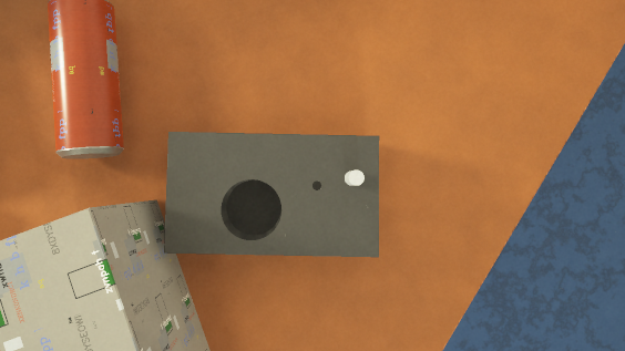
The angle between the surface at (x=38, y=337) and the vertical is 90 deg.
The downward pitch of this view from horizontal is 85 deg.
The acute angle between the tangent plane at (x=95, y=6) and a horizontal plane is 46 deg.
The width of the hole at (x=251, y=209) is 2in.
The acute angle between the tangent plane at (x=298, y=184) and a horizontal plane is 0 deg.
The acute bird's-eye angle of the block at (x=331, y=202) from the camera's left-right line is 1 deg.
